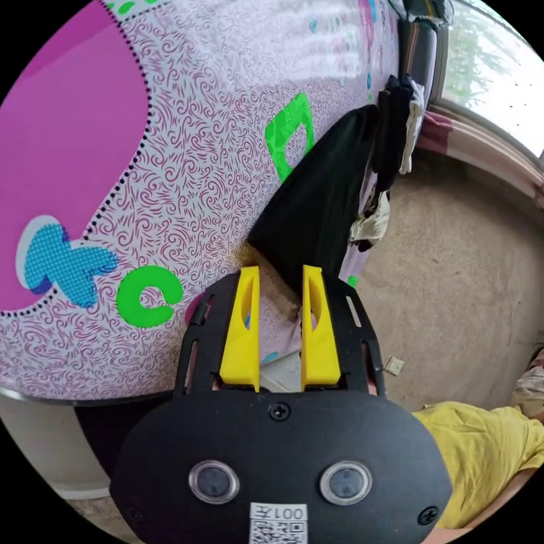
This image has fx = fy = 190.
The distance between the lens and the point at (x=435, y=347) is 843 mm.
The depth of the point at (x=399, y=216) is 1119 mm.
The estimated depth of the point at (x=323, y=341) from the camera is 75 mm.
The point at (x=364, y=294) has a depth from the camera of 1084 mm.
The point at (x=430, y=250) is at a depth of 991 mm.
